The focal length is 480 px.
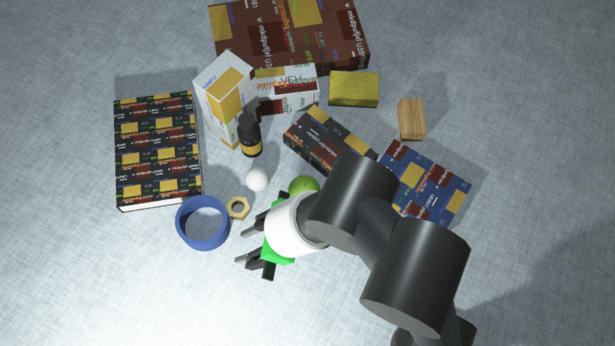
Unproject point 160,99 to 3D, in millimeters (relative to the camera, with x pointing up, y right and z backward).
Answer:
(144, -288, -934)

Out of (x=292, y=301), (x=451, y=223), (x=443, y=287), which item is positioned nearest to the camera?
(x=443, y=287)

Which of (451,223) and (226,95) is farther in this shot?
(451,223)

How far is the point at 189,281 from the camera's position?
32.80 inches

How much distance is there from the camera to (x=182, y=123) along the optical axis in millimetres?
915

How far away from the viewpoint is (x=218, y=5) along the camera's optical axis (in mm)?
1002

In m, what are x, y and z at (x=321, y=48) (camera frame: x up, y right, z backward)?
(0.253, 0.029, -0.966)

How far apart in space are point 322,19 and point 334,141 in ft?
0.910

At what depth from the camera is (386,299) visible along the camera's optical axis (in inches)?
15.61

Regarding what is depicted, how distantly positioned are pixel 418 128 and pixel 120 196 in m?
0.569

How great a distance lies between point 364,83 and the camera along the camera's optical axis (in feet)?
3.139

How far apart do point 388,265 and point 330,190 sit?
10.9cm

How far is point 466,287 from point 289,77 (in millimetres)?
502

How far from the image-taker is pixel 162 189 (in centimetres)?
86.3

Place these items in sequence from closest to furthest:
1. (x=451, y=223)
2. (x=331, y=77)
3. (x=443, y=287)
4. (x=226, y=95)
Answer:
(x=443, y=287), (x=226, y=95), (x=451, y=223), (x=331, y=77)

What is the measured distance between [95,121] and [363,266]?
596 millimetres

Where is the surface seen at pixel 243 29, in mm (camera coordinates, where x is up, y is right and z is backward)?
(295, -132, -979)

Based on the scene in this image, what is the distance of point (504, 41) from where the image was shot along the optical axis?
1046 mm

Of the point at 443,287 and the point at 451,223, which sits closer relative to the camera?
the point at 443,287

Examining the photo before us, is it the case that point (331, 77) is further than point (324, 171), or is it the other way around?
point (331, 77)

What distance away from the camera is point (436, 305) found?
39.5 cm

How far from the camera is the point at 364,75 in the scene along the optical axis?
964 millimetres

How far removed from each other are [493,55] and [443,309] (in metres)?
0.784
